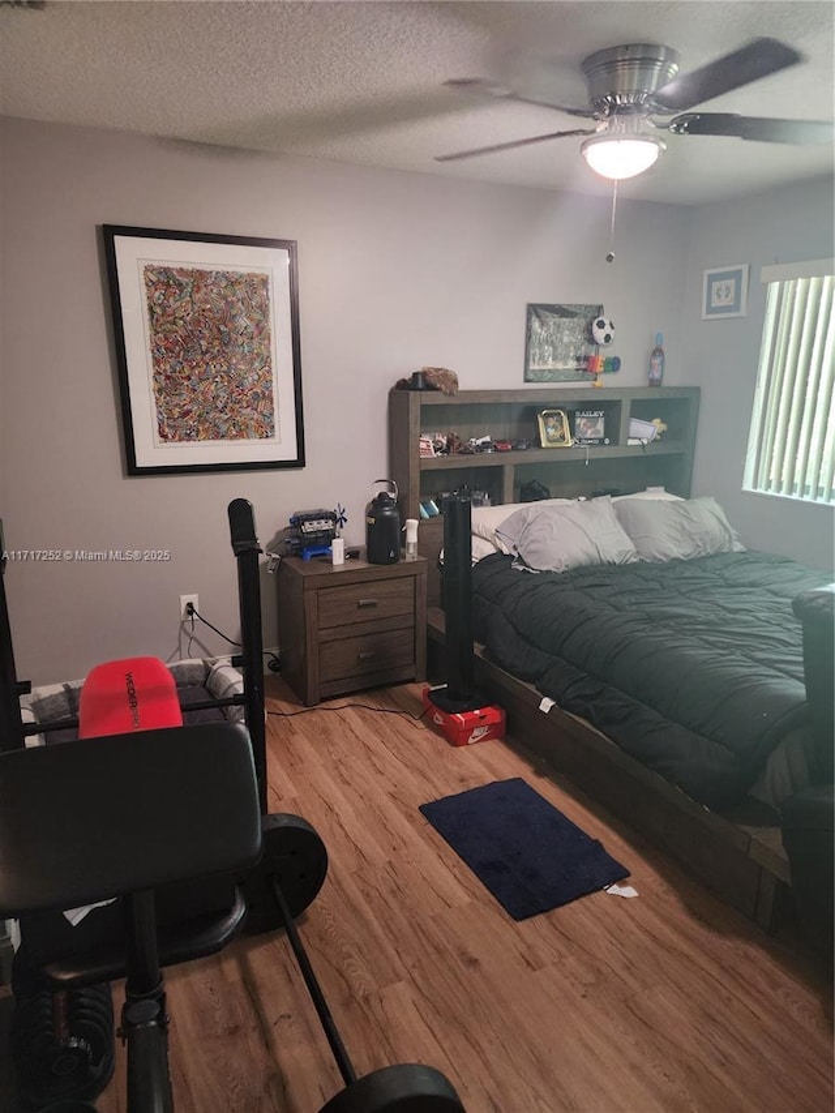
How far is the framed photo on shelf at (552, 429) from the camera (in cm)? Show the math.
Edges: (554, 409), (554, 448)
True size: about 21.7 cm
Size in the image = 448 - 409 = 39 px
Focal length: about 710 px
Distance from the camera = focal length * true size / size in the image = 710 * 21.7 / 39 = 395.1 cm
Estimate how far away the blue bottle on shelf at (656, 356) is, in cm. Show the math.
Edges: (659, 333), (655, 386)
True size: about 32.1 cm
Size in the image = sqrt((659 - 655)^2 + (386 - 333)^2) = 53 px
Distance from the camera = focal length * true size / size in the image = 710 * 32.1 / 53 = 430.0 cm
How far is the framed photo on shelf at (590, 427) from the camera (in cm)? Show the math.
Edges: (572, 427), (605, 427)
True size: about 19.1 cm
Size in the image = 605 - 572 = 33 px
Distance from the camera = focal length * true size / size in the image = 710 * 19.1 / 33 = 410.9 cm
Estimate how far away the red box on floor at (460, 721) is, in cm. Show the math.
Edges: (423, 705), (505, 732)
True size: about 36.6 cm
Size in the image = sqrt((505 - 423)^2 + (732 - 705)^2) = 86 px
Distance from the camera = focal length * true size / size in the image = 710 * 36.6 / 86 = 302.2 cm
